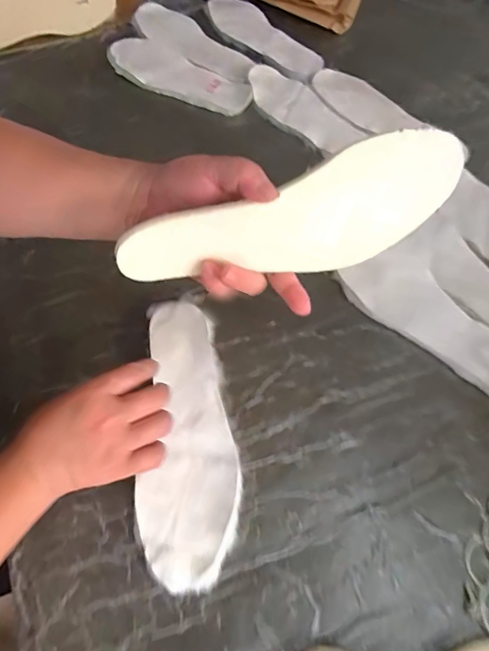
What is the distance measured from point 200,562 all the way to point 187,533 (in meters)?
0.03

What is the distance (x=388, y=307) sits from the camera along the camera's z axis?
51.0 centimetres

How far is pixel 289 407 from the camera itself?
0.45m

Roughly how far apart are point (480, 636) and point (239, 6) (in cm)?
94.0

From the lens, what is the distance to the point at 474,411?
0.47m

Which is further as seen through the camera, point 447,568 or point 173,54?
point 173,54

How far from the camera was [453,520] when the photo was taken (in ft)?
1.38

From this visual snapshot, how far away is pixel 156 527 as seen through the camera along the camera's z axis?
0.37m

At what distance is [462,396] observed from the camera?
47.6cm

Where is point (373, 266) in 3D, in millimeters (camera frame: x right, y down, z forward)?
(150, -70, 522)

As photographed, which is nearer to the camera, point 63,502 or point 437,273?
point 63,502

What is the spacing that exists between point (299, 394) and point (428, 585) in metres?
0.19

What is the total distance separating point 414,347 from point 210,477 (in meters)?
0.27

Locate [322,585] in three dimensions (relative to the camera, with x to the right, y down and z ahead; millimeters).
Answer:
(64, 221, 380)

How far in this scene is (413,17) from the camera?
2.759 ft

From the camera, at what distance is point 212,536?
372mm

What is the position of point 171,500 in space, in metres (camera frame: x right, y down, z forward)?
(-0.066, 0.154, 0.379)

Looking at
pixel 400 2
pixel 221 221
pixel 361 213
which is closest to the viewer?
pixel 221 221

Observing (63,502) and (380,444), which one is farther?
(380,444)

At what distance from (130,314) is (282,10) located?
25.64 inches

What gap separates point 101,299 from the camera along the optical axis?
48.8 cm

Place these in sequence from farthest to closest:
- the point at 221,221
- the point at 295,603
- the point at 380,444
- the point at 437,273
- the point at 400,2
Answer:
the point at 400,2, the point at 437,273, the point at 380,444, the point at 295,603, the point at 221,221

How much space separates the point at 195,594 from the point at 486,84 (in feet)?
2.78
